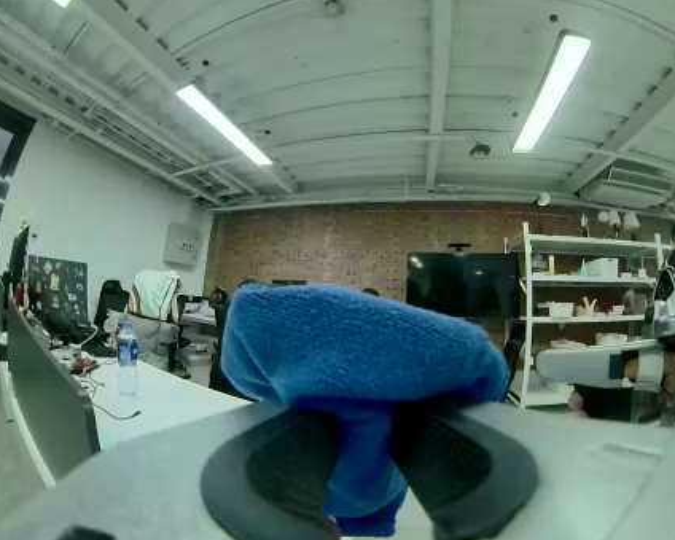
1. What distance is pixel (336, 101) from the camera at?
197 centimetres.
2. Need depth of pixel (529, 204) from the camera.
271 centimetres.
3. Between pixel (166, 137) and pixel (288, 198), what's closest to the camera?
Pixel (166, 137).
4. How far is pixel (145, 255) from me, looking through this camera?
300 centimetres.
5. For this image, is pixel (320, 207) less than 200 centimetres away from the camera?
No.
